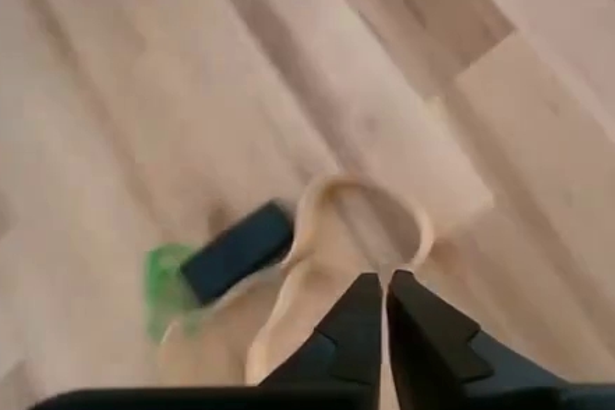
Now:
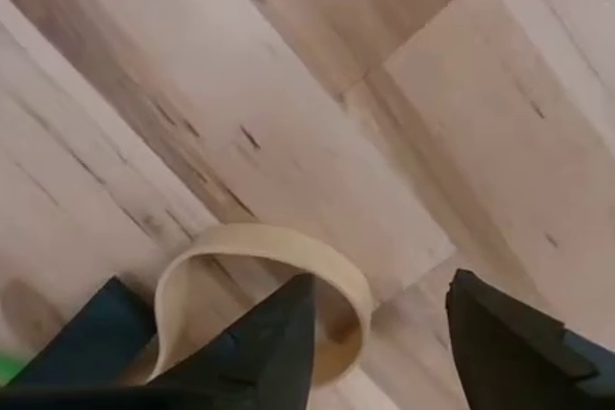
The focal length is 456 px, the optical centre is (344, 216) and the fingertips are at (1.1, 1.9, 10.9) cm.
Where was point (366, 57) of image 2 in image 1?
[442, 77]
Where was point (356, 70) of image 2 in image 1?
[436, 84]
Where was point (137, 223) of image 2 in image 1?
[295, 170]
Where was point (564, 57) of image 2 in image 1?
[573, 78]
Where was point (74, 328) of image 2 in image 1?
[234, 234]
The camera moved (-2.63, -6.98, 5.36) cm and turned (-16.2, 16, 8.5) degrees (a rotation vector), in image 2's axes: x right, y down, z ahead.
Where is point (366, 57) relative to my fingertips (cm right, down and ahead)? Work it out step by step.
Match in image 1: (442, 77)
Lens distortion: small
With the camera's turn undone = (442, 77) rotated by (16.2, -16, -8.5) degrees = (283, -84)
Disparity in y = -84 − 57 = -141 px
Pixels from centre = -84 − 216 = -300 px
Depth = (focal length × move down − pixels from centre × move ahead) ÷ disparity = (456 × (-6.98) − (-300) × 5.36) ÷ (-141) = (-3182.88 − (-1608)) ÷ (-141) = -1574.88 ÷ (-141) = 11.2 cm
Right of the camera = (x − centre x) × depth ÷ focal length = (366 − 344) × 11.2 ÷ 456 = 0.5 cm
Down from the camera = (y − centre y) × depth ÷ focal length = (57 − 216) × 11.2 ÷ 456 = -3.9 cm
From the fingertips = (right, down, depth) − fingertips = (0.5, -3.9, 11.2) − (1.1, 1.9, 10.9) = (-0.6, -5.8, 0.3) cm
Would the fingertips close on that exact spot? no
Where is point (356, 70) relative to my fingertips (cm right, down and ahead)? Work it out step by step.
Match in image 1: (436, 84)
Lens distortion: small
With the camera's turn undone = (436, 84) rotated by (16.2, -16, -8.5) degrees = (277, -75)
Disparity in y = -75 − 70 = -145 px
Pixels from centre = -75 − 216 = -291 px
Depth = (focal length × move down − pixels from centre × move ahead) ÷ disparity = (456 × (-6.98) − (-291) × 5.36) ÷ (-145) = (-3182.88 − (-1559.76)) ÷ (-145) = -1623.12 ÷ (-145) = 11.2 cm
Right of the camera = (x − centre x) × depth ÷ focal length = (356 − 344) × 11.2 ÷ 456 = 0.3 cm
Down from the camera = (y − centre y) × depth ÷ focal length = (70 − 216) × 11.2 ÷ 456 = -3.6 cm
From the fingertips = (right, down, depth) − fingertips = (0.3, -3.6, 11.2) − (1.1, 1.9, 10.9) = (-0.8, -5.5, 0.3) cm
Would the fingertips close on that exact spot? no
